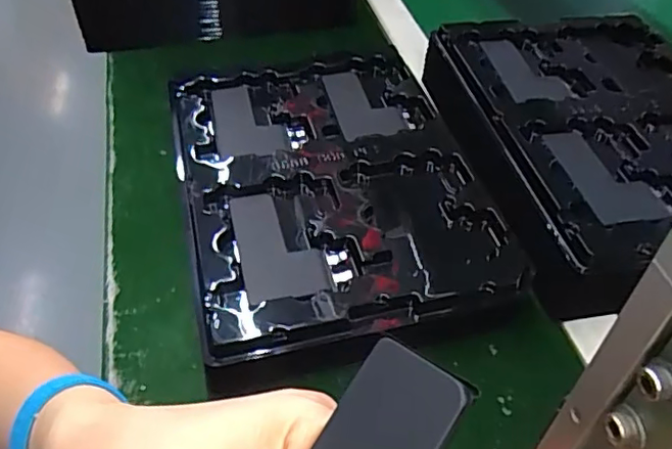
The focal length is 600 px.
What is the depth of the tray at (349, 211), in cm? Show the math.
Edge pixels: (198, 308), (525, 257)
Real span: about 25.7 cm
Span in the image = sqrt((525 - 198)^2 + (308 - 257)^2) = 331 px
Depth = focal length * real span / span in the image = 600 * 25.7 / 331 = 46.6 cm
